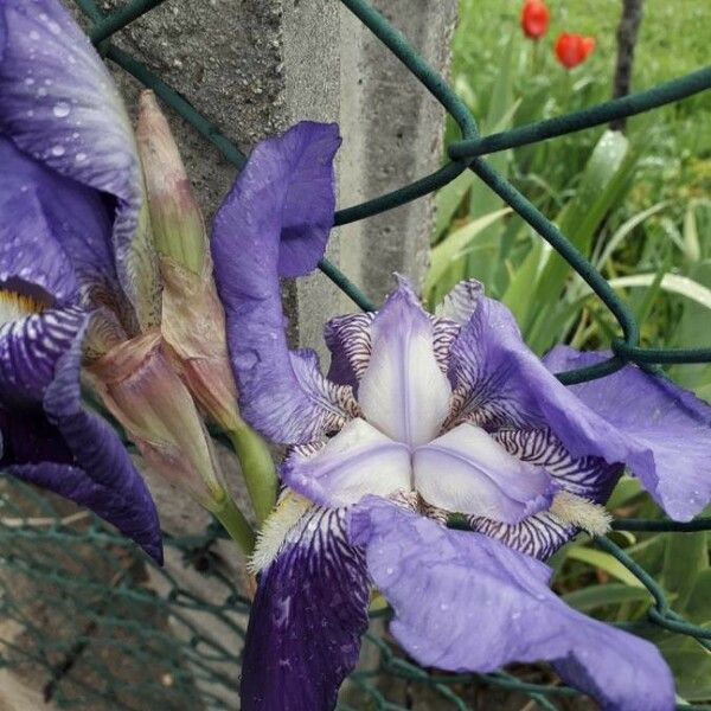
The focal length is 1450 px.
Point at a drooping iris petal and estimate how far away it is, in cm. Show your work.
Location: (260, 274)
Edge pixels: (264, 433), (279, 136)
Size in the image = sqrt((279 - 264)^2 + (433 - 136)^2) = 297 px
Actual size ≈ 6.5 cm
Distance from the camera = focal length * actual size / size in the image = 1450 * 6.5 / 297 = 31.7 cm
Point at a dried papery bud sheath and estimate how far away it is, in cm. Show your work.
Location: (197, 301)
Edge pixels: (143, 95), (257, 518)
Size in the image = sqrt((257 - 143)^2 + (518 - 95)^2) = 438 px
Actual size ≈ 9.6 cm
Distance from the camera = focal length * actual size / size in the image = 1450 * 9.6 / 438 = 31.8 cm
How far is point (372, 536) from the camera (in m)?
0.298
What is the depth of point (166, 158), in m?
0.319
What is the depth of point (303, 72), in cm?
37.9
